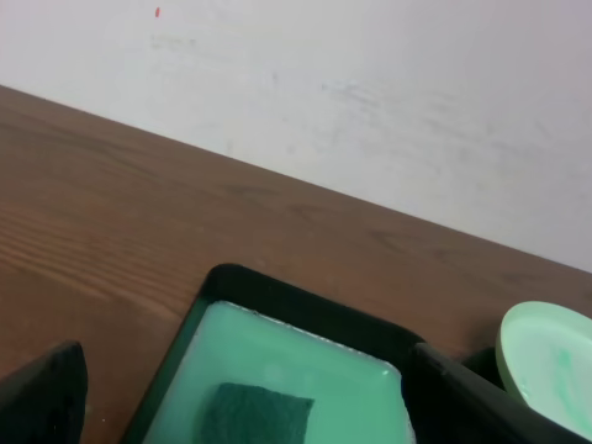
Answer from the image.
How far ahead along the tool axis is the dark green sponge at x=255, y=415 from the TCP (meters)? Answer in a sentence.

The dark green sponge at x=255, y=415 lies ahead of the gripper tips, along the gripper axis, by 0.088 m.

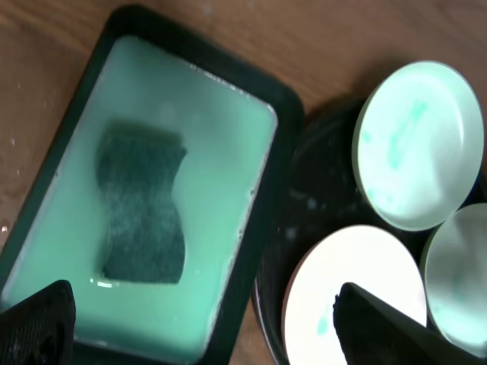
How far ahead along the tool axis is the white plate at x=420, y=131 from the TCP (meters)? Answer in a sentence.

The white plate at x=420, y=131 lies ahead of the gripper tips, along the gripper axis, by 0.299 m.

